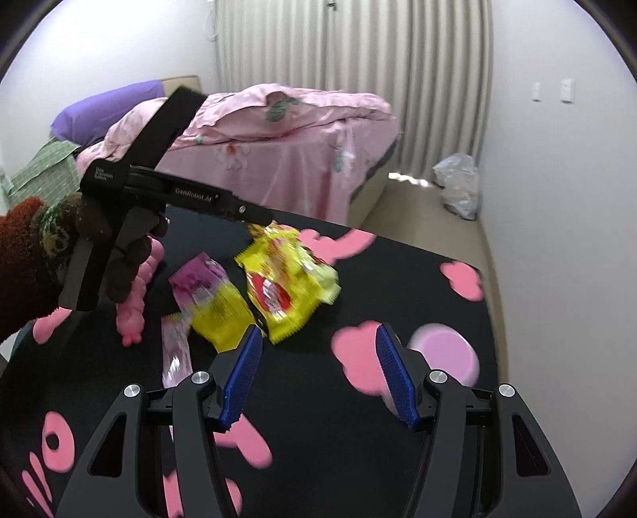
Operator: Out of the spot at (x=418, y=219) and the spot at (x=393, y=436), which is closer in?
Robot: The spot at (x=393, y=436)
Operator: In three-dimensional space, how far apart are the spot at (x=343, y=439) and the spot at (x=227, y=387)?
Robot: About 125 mm
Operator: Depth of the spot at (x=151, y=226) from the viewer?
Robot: About 164 mm
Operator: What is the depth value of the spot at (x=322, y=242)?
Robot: About 332 mm
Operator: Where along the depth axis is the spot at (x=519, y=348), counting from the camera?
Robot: About 595 mm
